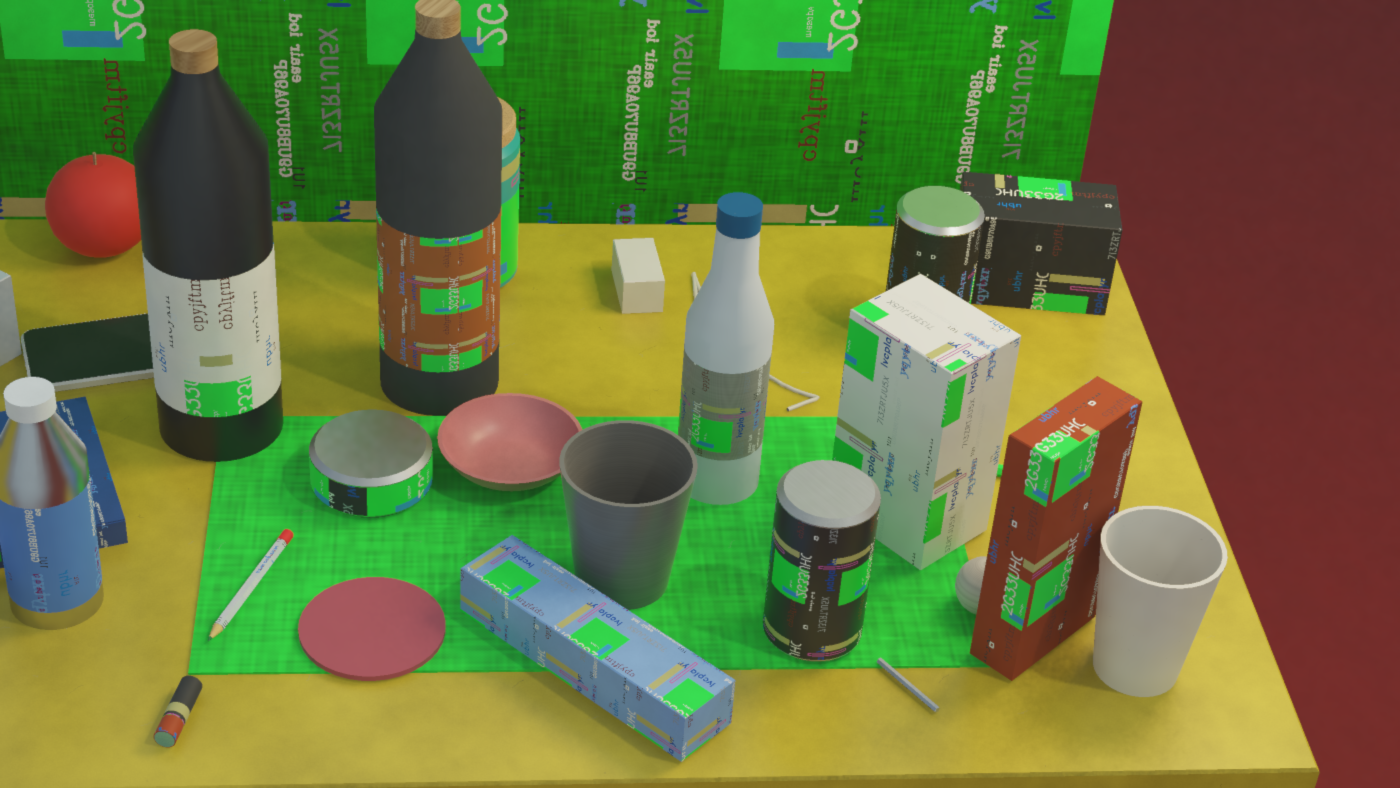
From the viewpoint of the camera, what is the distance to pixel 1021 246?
185.1 cm

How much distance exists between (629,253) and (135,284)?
1.263ft

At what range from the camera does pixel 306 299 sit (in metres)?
1.835

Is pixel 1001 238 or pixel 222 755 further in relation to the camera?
pixel 1001 238

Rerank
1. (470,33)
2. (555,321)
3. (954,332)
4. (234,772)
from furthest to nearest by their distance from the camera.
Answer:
(470,33) → (555,321) → (954,332) → (234,772)

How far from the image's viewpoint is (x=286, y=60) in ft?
6.474

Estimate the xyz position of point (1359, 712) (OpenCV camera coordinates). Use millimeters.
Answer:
(689, 333, 2466)

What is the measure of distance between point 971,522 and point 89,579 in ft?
1.947

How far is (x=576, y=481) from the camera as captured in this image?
1.566 m

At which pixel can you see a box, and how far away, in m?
(638,275), 1.835 m

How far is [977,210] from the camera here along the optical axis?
1770 mm

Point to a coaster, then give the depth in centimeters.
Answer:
(371, 628), 153.5 centimeters

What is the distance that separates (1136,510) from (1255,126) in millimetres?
2036

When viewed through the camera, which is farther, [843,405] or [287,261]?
[287,261]

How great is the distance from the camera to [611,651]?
1481mm

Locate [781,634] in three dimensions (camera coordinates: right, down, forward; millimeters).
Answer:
(53, 156, 1534)

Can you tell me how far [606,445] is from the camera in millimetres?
1573

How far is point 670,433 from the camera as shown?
1562 mm

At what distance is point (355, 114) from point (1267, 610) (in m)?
1.180
